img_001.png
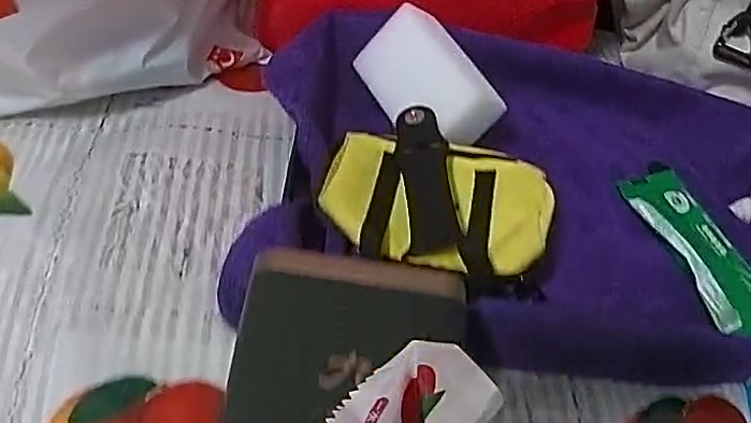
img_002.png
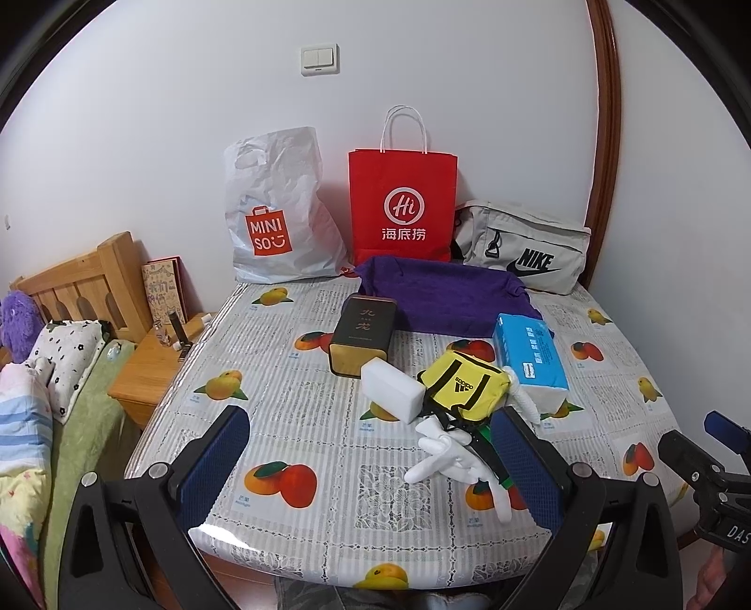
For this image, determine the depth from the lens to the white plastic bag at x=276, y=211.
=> 49.1cm
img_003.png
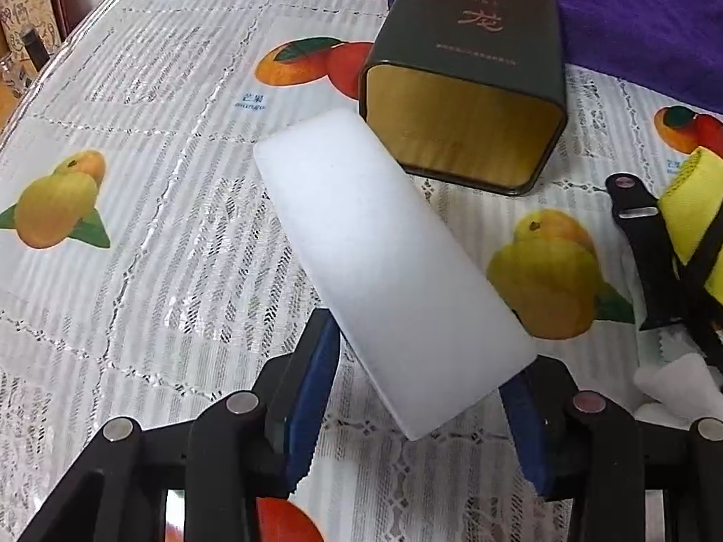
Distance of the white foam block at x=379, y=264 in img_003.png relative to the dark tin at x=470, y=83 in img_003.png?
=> 9.0cm
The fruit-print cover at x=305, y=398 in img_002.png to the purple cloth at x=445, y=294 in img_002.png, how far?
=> 35.8cm
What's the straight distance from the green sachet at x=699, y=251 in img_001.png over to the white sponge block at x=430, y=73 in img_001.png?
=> 18.2cm
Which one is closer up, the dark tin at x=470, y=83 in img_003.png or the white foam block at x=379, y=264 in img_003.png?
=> the white foam block
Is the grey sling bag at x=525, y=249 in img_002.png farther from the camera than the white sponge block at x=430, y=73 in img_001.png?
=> yes
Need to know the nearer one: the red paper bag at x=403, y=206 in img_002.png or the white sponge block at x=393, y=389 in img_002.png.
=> the white sponge block
